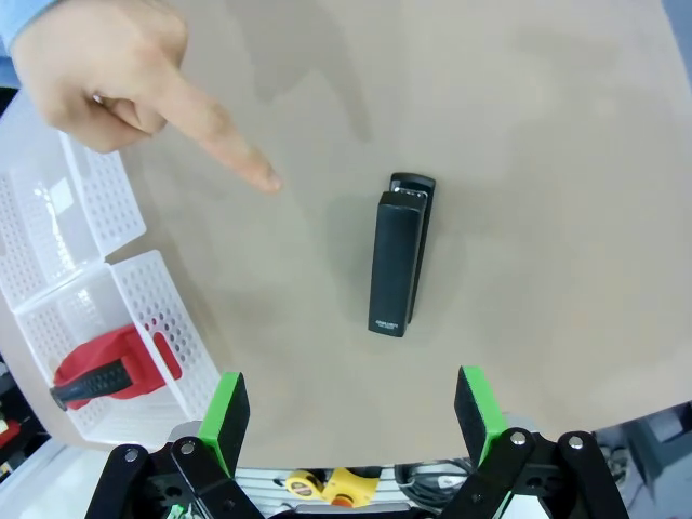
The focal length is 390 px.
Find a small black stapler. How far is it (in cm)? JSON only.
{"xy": [404, 205], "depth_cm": 23.4}
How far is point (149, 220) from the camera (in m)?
0.36
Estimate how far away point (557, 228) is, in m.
0.26
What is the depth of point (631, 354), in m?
0.28
